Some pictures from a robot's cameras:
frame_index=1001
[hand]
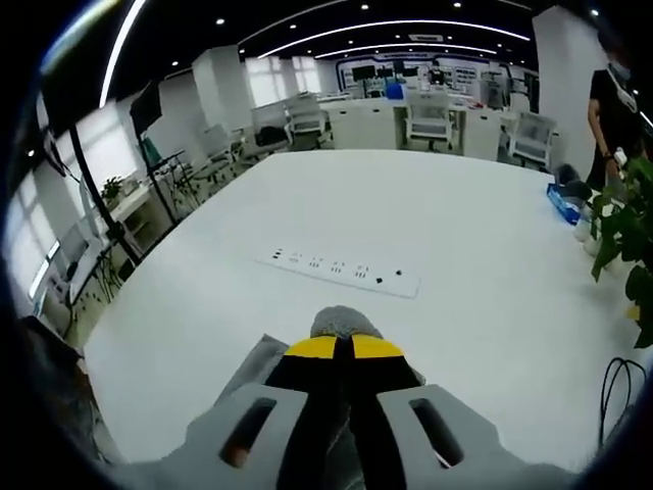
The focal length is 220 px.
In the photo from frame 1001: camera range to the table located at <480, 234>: 35.6 cm
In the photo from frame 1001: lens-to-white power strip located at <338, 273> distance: 34.8 cm
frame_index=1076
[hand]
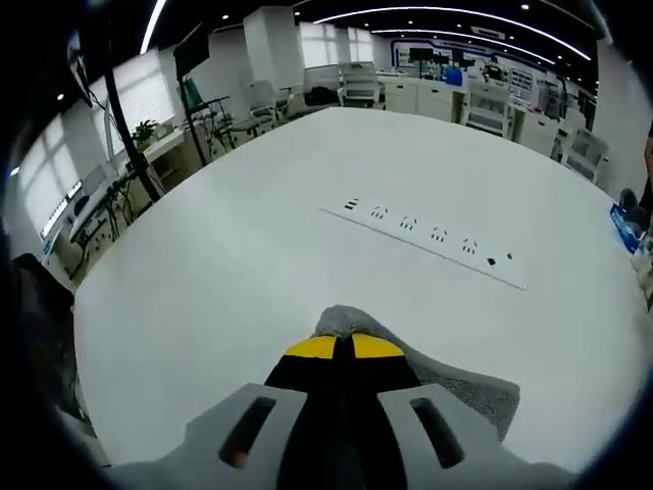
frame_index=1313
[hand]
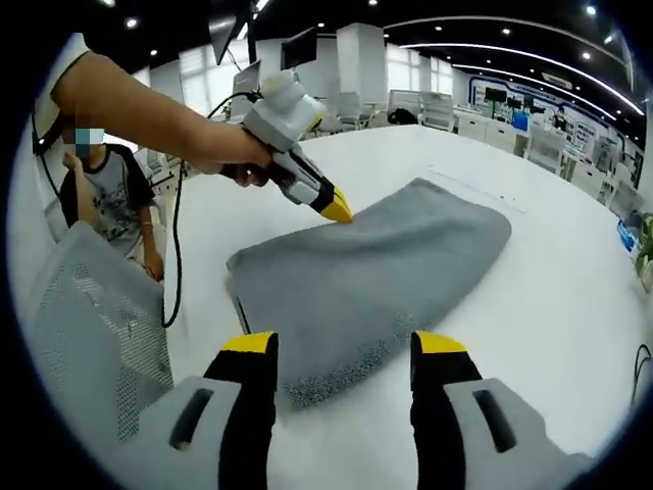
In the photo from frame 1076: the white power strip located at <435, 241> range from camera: 23.8 cm
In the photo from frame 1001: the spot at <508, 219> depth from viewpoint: 36.9 cm
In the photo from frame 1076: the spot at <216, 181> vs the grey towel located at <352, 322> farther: the spot at <216, 181>
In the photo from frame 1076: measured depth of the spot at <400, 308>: 18.6 cm
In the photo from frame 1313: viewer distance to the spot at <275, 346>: 9.4 cm
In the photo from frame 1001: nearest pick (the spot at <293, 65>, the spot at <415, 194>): the spot at <415, 194>
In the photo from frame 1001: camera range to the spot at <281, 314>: 30.0 cm
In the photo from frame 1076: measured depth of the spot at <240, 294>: 21.3 cm
